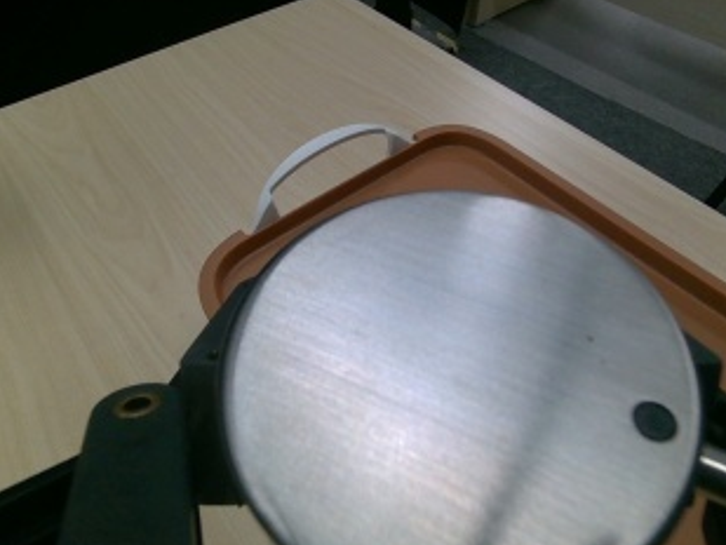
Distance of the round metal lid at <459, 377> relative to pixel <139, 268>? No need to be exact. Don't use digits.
thirty-four centimetres

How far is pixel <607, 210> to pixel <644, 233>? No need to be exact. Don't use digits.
two centimetres

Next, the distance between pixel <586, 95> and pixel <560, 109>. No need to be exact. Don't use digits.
twelve centimetres

